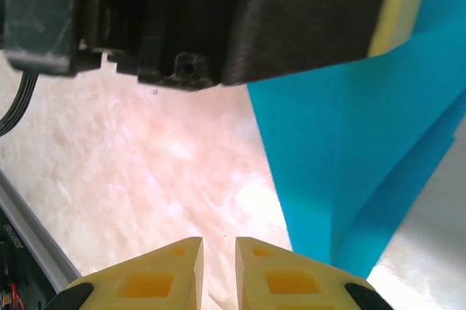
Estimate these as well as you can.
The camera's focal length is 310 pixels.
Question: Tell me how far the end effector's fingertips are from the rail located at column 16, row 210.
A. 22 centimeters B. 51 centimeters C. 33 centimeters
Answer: C. 33 centimeters

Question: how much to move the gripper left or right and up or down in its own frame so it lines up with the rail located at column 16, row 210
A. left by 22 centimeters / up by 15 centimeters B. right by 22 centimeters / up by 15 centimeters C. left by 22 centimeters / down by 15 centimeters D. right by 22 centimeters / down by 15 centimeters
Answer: C. left by 22 centimeters / down by 15 centimeters

